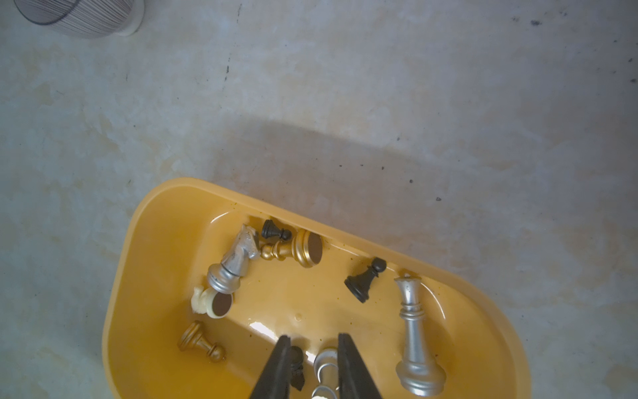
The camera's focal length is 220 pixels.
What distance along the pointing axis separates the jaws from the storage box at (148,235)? Approx. 75mm.
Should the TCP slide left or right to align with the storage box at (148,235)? Left, no doubt.
